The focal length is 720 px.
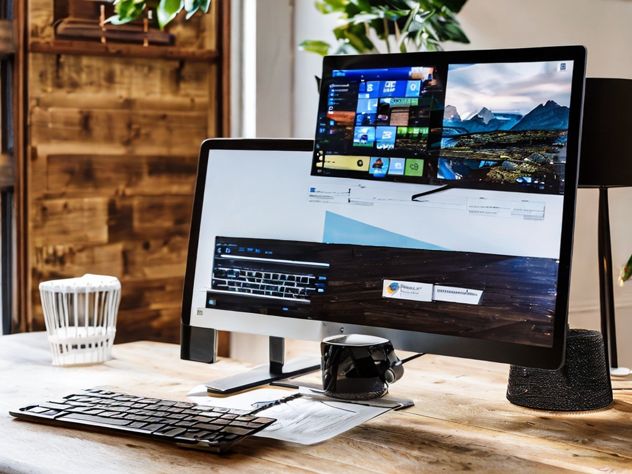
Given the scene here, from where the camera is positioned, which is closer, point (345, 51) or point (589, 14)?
point (345, 51)

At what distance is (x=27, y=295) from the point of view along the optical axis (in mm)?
2215

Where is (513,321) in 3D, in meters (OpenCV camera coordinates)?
(0.28, 0.12, 1.01)

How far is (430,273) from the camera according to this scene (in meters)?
1.08

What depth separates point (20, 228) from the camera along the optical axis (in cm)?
220

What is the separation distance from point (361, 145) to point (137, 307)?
146cm

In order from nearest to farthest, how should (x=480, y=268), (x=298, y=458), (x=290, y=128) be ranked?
(x=298, y=458), (x=480, y=268), (x=290, y=128)

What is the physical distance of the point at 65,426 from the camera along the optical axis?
99 cm

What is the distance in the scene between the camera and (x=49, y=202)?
7.27ft

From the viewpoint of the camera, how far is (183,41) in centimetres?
239

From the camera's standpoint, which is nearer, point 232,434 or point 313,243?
point 232,434

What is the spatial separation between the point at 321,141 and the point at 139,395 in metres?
0.51

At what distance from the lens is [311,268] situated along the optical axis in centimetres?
117

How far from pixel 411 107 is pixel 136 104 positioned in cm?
146

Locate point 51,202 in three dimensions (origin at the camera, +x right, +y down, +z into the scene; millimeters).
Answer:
(-817, -106, 2221)

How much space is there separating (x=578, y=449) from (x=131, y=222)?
1.75 metres

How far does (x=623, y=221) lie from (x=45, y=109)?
2.14m

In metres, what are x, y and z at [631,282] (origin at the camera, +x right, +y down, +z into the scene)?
(1.24, 0.18, 2.83)

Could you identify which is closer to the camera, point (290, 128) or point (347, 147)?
point (347, 147)

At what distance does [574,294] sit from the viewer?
2.78 meters

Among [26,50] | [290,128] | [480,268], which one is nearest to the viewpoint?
[480,268]

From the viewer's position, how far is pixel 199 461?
33.5 inches

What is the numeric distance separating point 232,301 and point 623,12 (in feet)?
7.48
